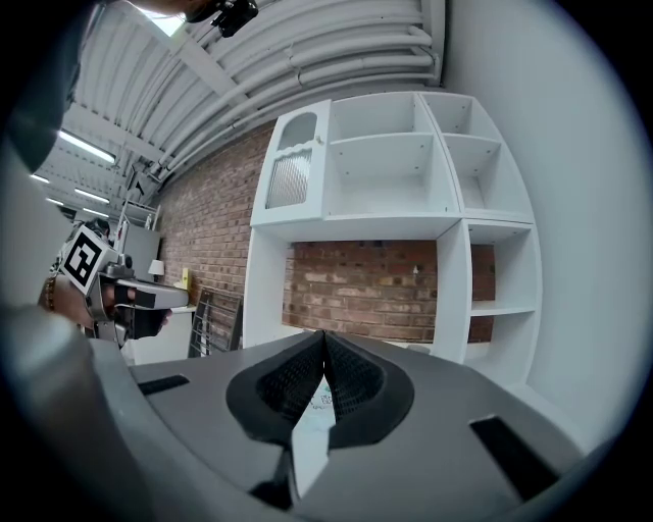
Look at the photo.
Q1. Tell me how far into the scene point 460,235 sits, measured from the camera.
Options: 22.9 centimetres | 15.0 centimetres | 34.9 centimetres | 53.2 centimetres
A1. 34.9 centimetres

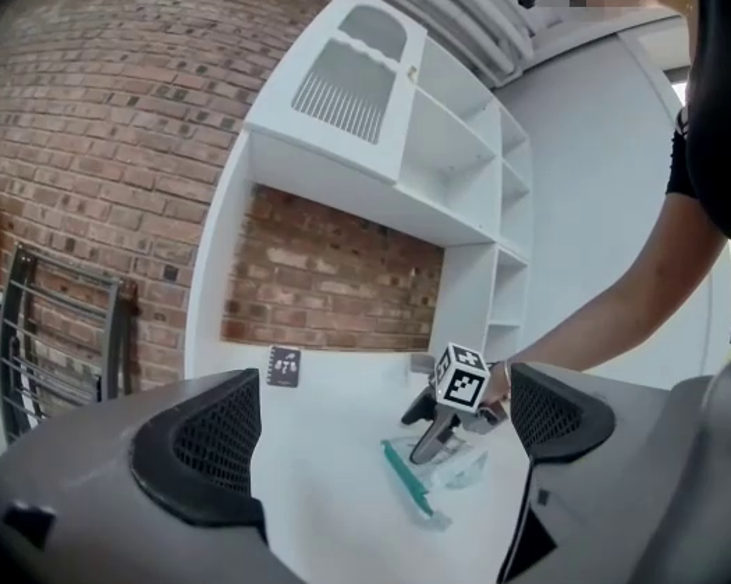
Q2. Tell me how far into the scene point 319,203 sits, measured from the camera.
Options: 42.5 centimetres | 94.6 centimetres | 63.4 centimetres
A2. 63.4 centimetres

